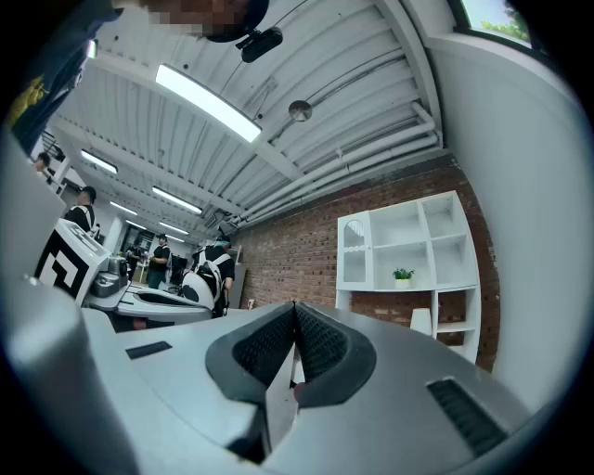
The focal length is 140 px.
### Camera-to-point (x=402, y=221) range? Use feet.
about 3.6ft

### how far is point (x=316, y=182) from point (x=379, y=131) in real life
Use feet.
about 3.3ft

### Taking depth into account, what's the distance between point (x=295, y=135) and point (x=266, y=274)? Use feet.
about 6.9ft

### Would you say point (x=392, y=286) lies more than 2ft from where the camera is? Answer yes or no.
yes

